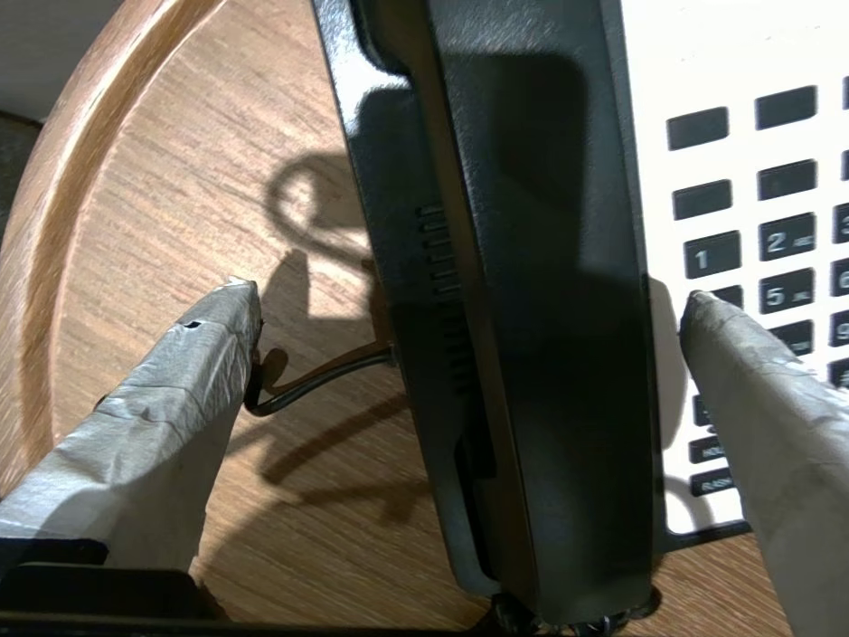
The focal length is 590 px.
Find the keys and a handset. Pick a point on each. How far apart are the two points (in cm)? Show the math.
Keys: pixel (794, 234), depth: about 13.1 cm
Handset: pixel (551, 317), depth: about 12.3 cm
Gap across the image: about 5.9 cm
Depth gap = 13.1 - 12.3 = 0.8 cm
Total distance = sqrt(gap across the image^2 + depth gap^2) = sqrt(5.9^2 + 0.8^2) = 6.0 cm
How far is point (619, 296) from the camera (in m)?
0.123
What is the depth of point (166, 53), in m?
0.176
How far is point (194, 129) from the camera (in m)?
0.182
